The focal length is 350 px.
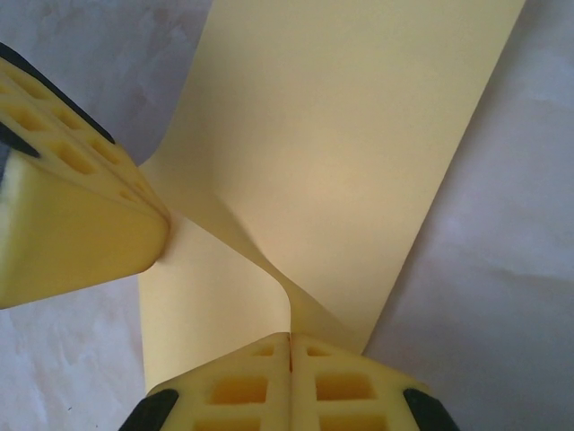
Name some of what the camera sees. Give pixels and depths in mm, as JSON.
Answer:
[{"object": "paper", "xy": [341, 135], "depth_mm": 99}]

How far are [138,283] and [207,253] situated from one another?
0.116 ft

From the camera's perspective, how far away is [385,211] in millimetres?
91

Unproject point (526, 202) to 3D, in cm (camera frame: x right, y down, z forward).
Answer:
(5.3, -0.4, 7.7)

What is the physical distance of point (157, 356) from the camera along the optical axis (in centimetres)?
11.6

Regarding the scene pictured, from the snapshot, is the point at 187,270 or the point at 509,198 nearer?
the point at 509,198

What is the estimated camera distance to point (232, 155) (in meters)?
0.116

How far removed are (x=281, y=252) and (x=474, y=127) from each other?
59mm

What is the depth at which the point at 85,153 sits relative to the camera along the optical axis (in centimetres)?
8.6

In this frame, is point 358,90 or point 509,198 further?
point 358,90

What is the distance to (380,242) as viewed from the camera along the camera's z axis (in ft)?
0.294

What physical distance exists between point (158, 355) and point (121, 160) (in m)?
0.064

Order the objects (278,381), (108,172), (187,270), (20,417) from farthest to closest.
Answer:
1. (20,417)
2. (187,270)
3. (108,172)
4. (278,381)

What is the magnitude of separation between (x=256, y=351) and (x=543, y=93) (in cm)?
8.7

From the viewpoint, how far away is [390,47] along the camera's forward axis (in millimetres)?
97

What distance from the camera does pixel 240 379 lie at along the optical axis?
0.071 metres

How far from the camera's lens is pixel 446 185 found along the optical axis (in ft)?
0.280

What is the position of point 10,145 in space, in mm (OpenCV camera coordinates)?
(-50, -14, 63)
